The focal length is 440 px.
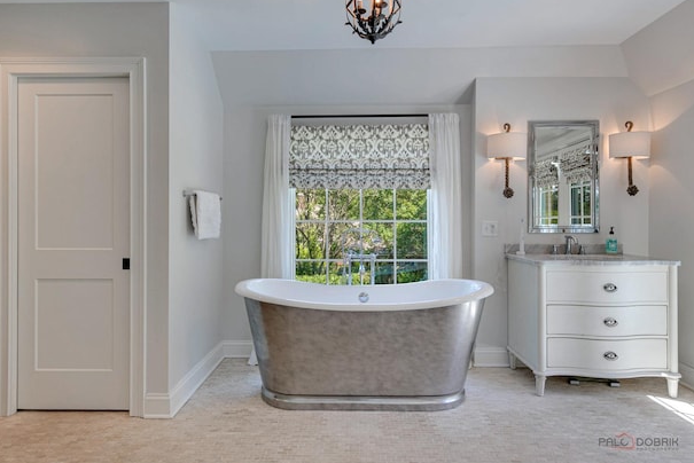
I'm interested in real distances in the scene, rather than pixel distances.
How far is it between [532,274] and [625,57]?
1786 mm

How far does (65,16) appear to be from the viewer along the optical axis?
2.50 m

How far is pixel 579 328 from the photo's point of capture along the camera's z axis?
2.77 m

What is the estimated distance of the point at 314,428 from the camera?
93.3 inches

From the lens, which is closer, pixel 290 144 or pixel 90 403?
pixel 90 403

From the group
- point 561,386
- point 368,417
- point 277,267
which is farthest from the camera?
point 277,267

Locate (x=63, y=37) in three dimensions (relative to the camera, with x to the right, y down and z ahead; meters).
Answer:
(-1.62, -1.11, 2.50)

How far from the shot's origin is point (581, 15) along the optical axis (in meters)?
2.77

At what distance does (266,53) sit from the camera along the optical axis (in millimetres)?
3281

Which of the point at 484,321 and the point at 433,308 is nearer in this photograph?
the point at 433,308

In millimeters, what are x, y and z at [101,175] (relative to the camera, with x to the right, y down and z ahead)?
(-1417, -321, 2533)

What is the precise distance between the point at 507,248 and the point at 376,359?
4.84ft

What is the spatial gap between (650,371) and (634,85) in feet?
6.79

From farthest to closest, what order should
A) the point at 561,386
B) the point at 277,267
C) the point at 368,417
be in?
the point at 277,267, the point at 561,386, the point at 368,417

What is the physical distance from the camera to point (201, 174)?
308cm

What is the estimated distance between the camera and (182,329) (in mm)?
2748

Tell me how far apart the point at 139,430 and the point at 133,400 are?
220 millimetres

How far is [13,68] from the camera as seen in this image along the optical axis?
248 cm

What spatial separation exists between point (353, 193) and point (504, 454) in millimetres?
2257

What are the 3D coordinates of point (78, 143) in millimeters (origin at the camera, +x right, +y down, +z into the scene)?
(-1553, -508, 2536)

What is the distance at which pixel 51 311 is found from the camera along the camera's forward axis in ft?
8.33

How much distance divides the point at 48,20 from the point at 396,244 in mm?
2785

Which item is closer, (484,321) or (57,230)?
(57,230)
